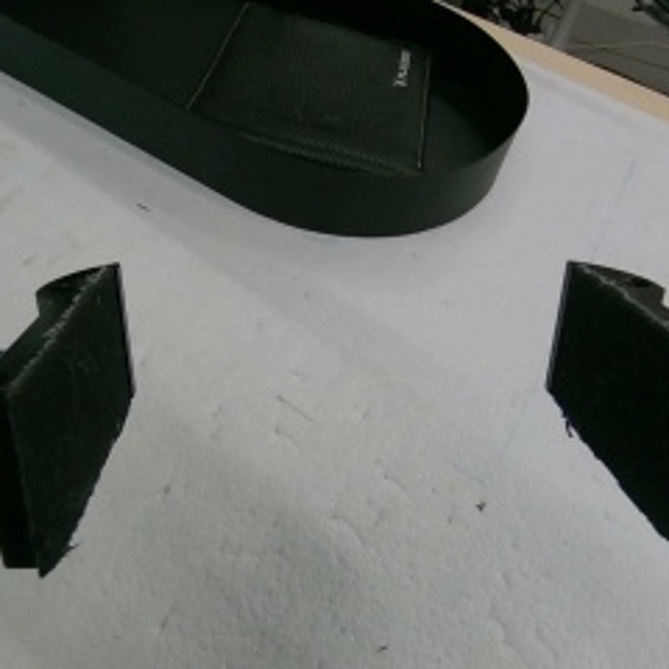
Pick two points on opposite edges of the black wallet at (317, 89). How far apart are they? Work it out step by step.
True size ≈ 10.1 cm
Endpoints: (215, 62), (425, 118)
Size in the image = √((425 - 215)² + (118 - 62)²) = 217 px
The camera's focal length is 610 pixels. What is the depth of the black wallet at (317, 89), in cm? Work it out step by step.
Distance = focal length · true size / size in the image = 610 · 10.1 / 217 = 28.4 cm
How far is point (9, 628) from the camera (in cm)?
13.6
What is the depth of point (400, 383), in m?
0.19
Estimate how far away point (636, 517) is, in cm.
17.6
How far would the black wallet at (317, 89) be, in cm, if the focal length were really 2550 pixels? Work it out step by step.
Distance = focal length · true size / size in the image = 2550 · 10.1 / 217 = 118.7 cm
